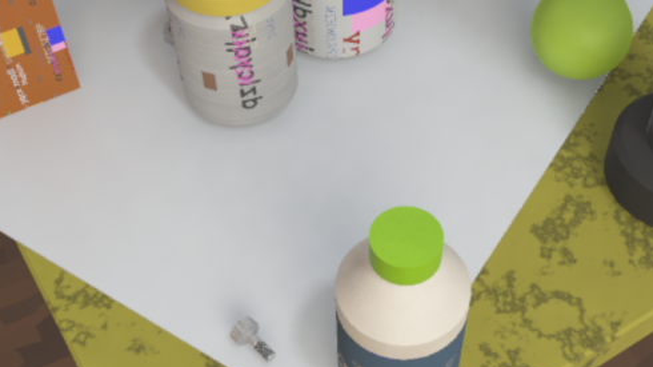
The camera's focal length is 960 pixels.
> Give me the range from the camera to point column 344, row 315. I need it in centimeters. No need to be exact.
40 centimeters.
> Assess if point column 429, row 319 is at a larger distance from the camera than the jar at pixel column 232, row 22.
No.
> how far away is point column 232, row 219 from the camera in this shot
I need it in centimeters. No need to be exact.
53 centimeters.
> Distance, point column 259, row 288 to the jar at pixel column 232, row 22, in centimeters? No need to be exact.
14 centimeters.
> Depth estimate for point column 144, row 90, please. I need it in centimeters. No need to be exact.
60 centimeters.
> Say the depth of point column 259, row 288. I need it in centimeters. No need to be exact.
51 centimeters.
